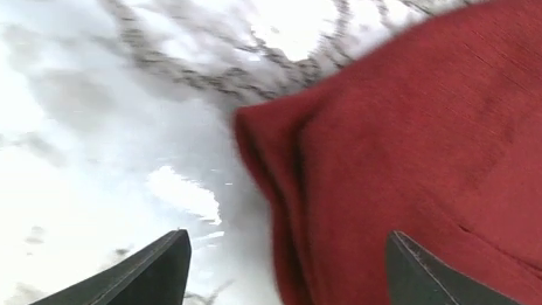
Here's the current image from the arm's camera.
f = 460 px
the dark red napkin at (x=506, y=133) sideways correction (centimeters; positive means right): +11.9
approach-axis distance from fingertips to the dark red napkin at (x=506, y=133) (centimeters): 10.5
